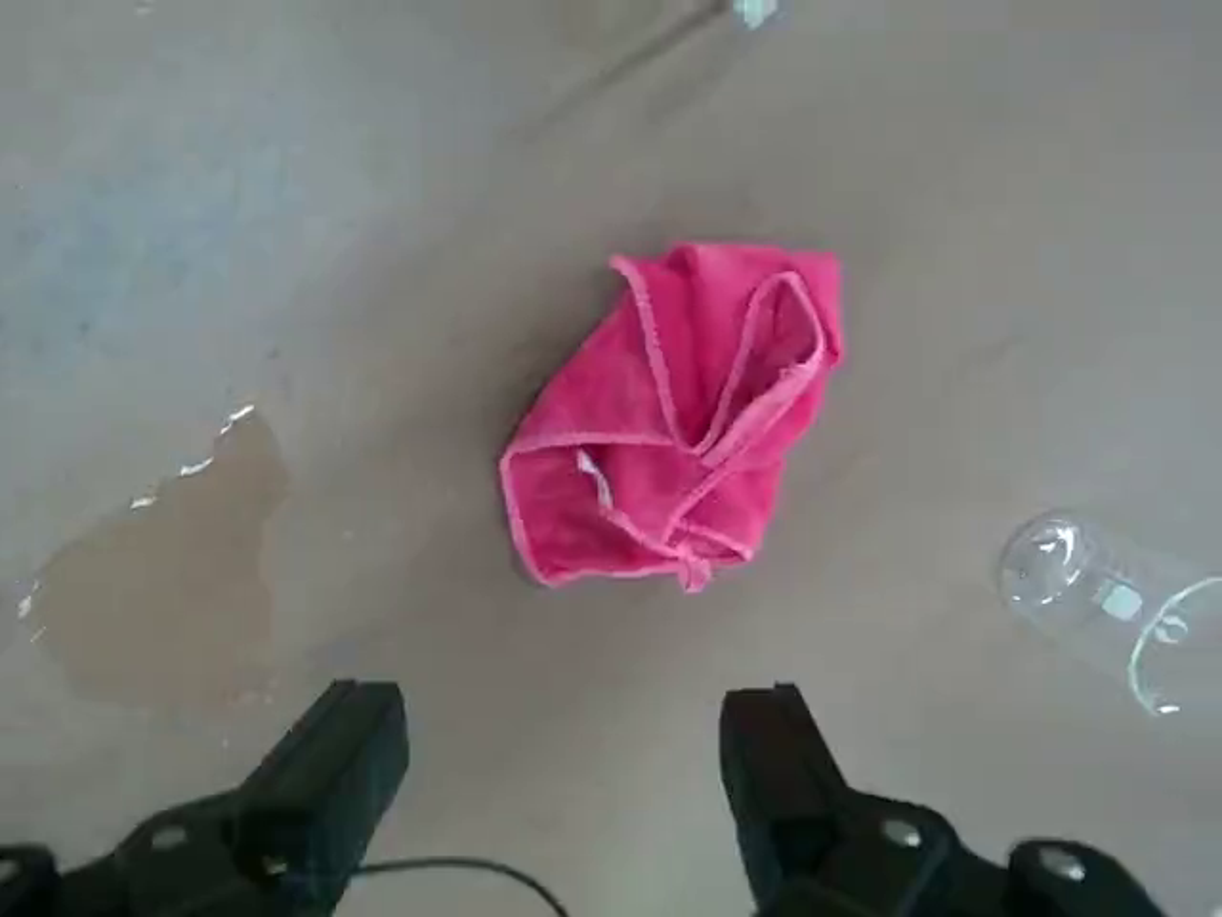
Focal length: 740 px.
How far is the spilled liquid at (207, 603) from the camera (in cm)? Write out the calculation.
Real size ≈ 10.3 cm
Edges: (131, 505), (271, 685)
Size in pixels = √((271 − 131)² + (685 − 505)²) = 228 px
Depth = focal length × real size ÷ size in pixels = 740 × 10.3 ÷ 228 = 33.4 cm
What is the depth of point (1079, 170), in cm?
36.9
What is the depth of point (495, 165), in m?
0.30
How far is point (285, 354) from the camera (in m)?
0.30
